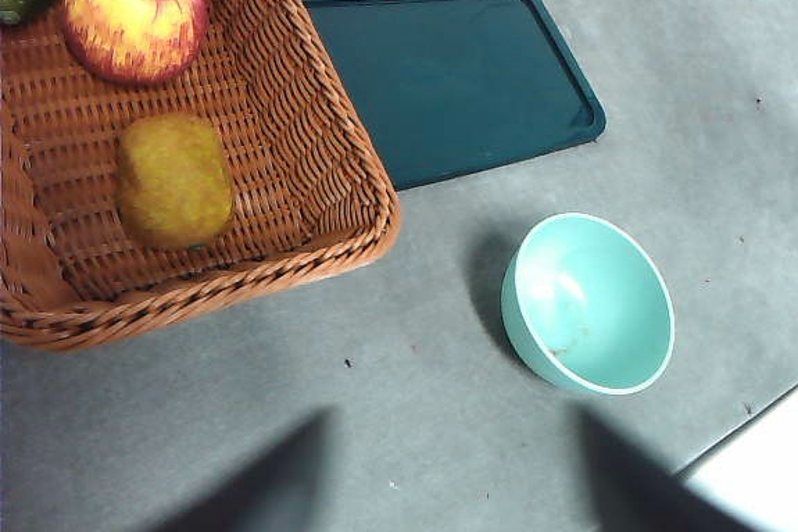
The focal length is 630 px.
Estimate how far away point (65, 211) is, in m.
0.32
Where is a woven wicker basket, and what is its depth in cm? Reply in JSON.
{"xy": [314, 156], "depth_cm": 36.8}
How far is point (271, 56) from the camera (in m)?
0.38
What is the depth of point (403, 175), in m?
0.43
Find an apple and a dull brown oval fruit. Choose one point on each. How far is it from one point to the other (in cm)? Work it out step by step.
Apple: at (136, 7), depth ≈ 30.8 cm
Dull brown oval fruit: at (174, 184), depth ≈ 30.2 cm
Gap in the image plane ≈ 8.9 cm
Depth gap = 30.8 − 30.2 = 0.6 cm
Straight-line distance = √(gap in the image plane² + depth gap²) = √(8.9² + 0.6²) = 8.9 cm
